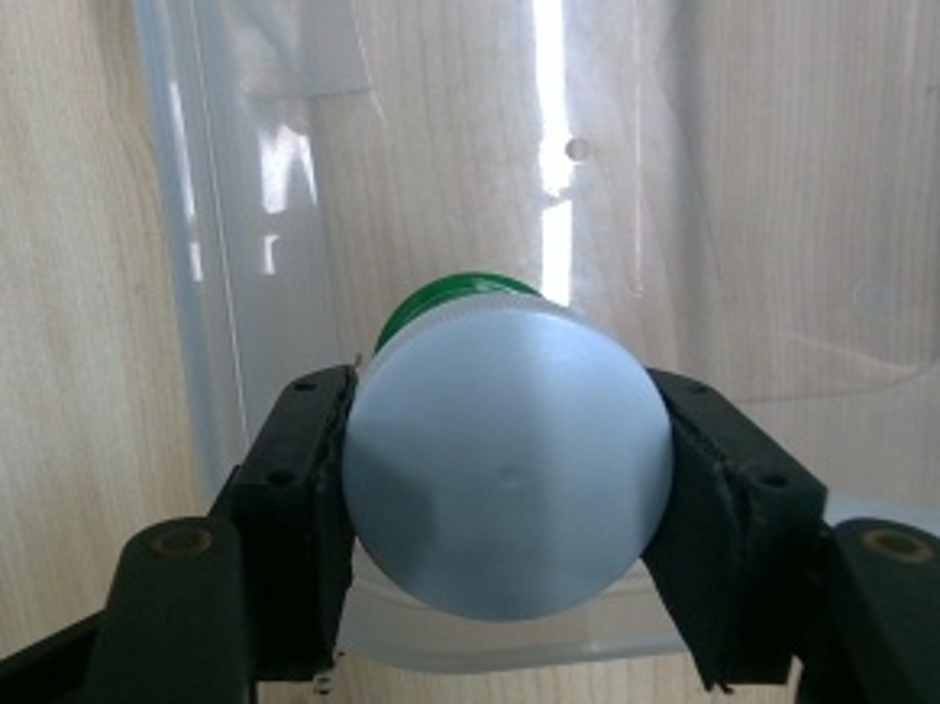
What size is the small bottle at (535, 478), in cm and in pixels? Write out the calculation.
Actual size ≈ 4.1 cm
Opposite edges: (362, 378), (644, 542)
Size in pixels = √((644 − 362)² + (542 − 378)²) = 326 px
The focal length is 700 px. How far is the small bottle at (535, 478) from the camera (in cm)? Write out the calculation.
Distance = focal length × actual size / size in pixels = 700 × 4.1 / 326 = 8.8 cm
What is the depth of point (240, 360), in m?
0.19
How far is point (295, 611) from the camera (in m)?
0.07
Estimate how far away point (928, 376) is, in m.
0.20
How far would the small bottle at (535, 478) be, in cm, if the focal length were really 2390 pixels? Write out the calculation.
Distance = focal length × actual size / size in pixels = 2390 × 4.1 / 326 = 30.1 cm
